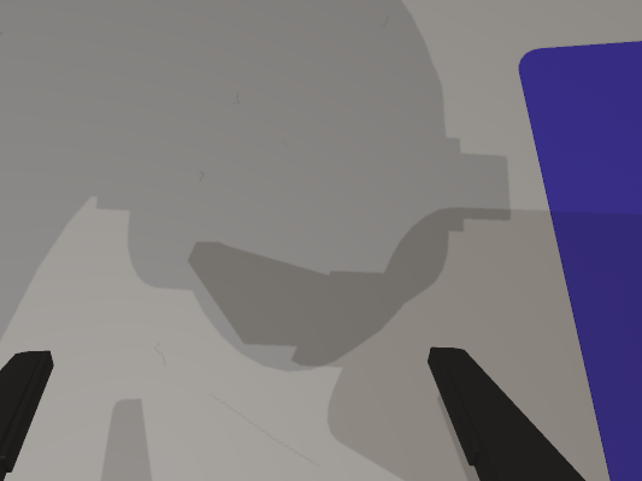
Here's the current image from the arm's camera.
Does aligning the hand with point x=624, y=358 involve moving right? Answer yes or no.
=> yes
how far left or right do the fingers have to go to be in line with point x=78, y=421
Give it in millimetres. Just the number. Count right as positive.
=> -48
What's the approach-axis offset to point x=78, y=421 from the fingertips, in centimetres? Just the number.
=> 2.0
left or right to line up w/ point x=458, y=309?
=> right
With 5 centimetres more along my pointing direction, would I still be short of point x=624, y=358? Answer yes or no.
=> no
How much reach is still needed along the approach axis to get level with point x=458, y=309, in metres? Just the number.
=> 0.039
